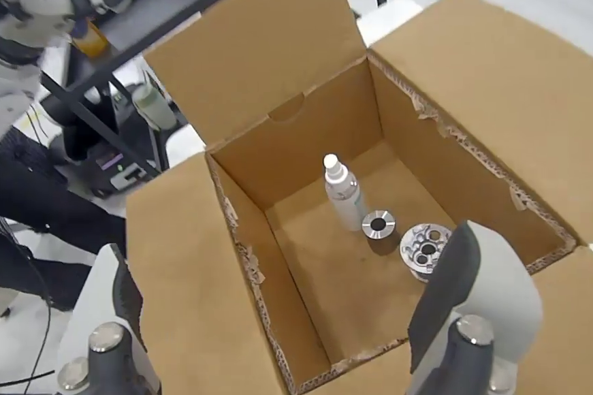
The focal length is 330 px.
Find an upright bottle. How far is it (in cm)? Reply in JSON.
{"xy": [341, 188], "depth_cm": 36.5}
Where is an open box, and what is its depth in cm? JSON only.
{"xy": [553, 112], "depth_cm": 25.6}
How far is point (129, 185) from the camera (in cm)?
158.1
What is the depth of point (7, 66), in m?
0.342
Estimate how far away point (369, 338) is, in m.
0.383
